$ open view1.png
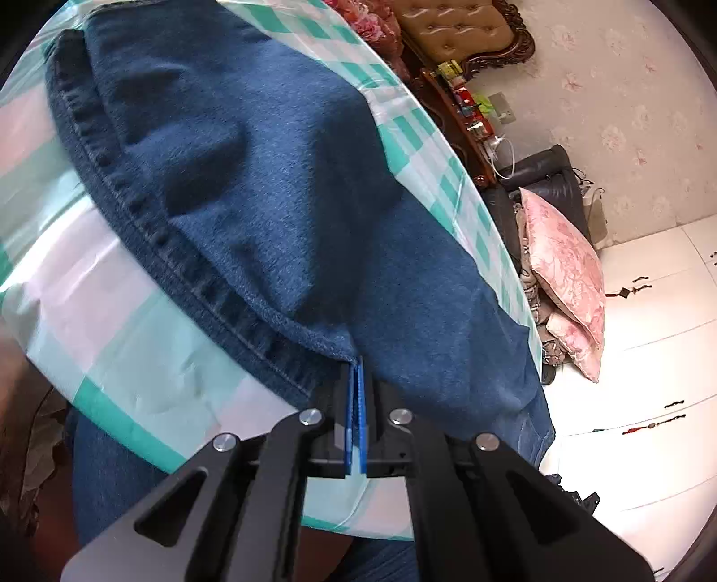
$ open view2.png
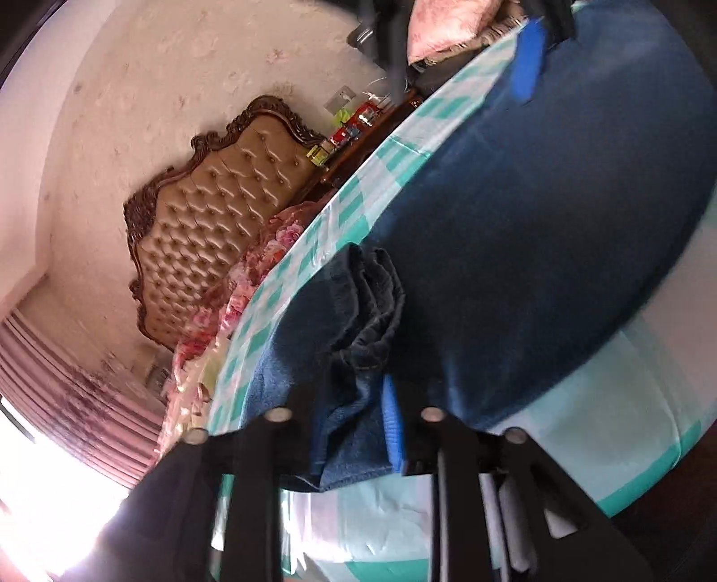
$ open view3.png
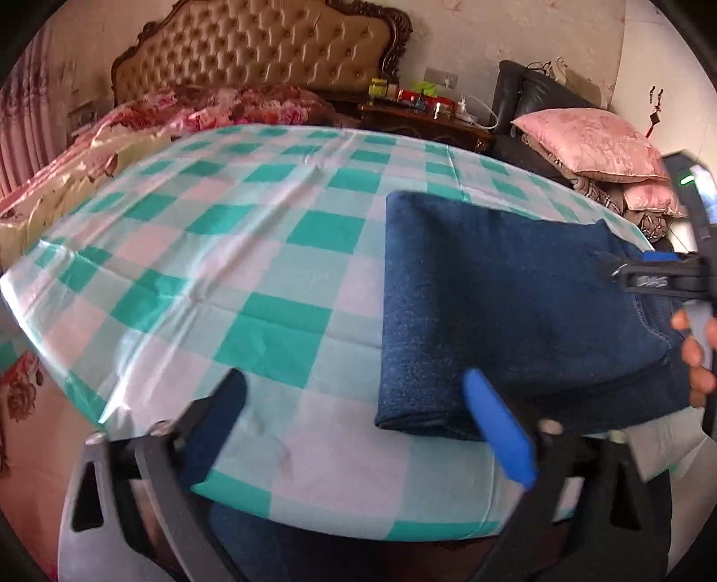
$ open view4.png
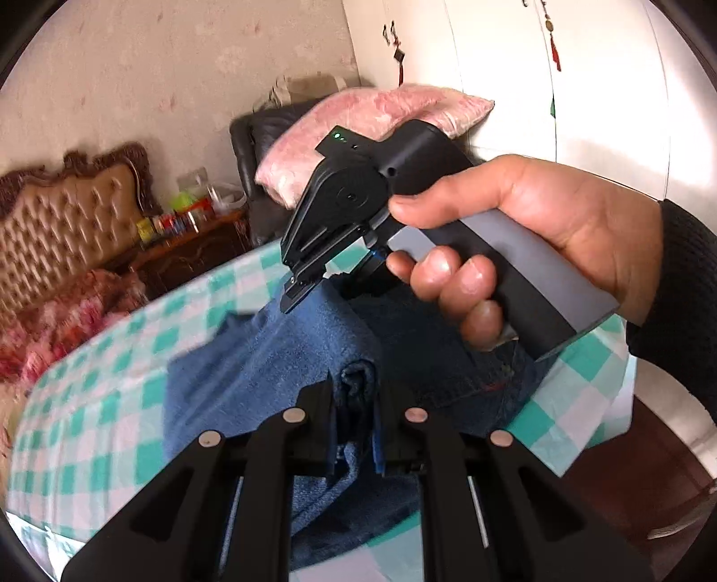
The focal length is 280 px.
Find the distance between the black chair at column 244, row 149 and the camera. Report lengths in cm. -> about 107.4 cm
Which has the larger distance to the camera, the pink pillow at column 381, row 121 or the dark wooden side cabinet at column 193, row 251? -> the dark wooden side cabinet
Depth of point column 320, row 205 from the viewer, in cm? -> about 14.5 cm
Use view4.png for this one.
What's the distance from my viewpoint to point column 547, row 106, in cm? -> about 55.7 cm
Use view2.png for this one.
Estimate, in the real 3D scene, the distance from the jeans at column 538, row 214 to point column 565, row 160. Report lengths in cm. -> about 3.8 cm
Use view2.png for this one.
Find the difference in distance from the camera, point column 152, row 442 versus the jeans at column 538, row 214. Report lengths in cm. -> about 152.3 cm
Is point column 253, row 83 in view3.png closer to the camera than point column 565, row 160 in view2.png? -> no
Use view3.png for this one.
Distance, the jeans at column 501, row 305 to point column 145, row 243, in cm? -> about 31.0 cm
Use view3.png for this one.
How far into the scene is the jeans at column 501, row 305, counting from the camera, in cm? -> about 17.6 cm
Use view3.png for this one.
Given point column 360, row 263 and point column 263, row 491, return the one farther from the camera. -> point column 360, row 263
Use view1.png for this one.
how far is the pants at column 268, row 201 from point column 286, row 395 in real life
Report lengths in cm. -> about 8.8 cm
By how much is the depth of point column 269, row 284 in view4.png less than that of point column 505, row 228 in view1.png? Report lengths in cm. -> 38.0 cm
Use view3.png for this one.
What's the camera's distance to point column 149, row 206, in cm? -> about 24.7 cm
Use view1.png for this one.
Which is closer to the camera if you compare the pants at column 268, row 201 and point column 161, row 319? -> point column 161, row 319
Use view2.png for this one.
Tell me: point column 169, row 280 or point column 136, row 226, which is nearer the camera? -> point column 136, row 226
